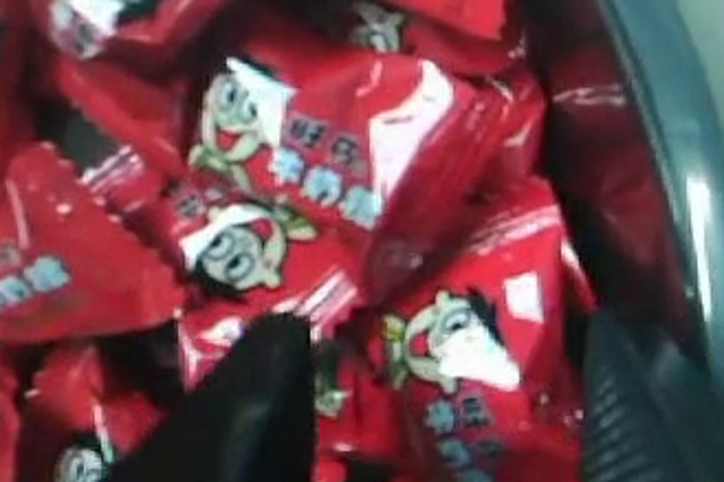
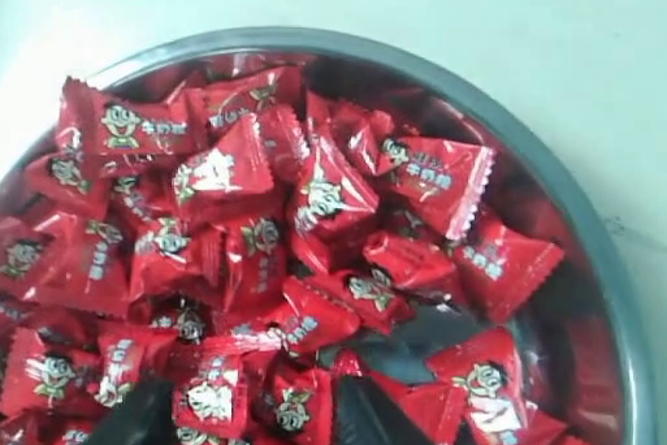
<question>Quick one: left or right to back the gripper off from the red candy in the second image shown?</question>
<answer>left</answer>
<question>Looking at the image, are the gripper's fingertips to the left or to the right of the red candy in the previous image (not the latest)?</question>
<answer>right</answer>
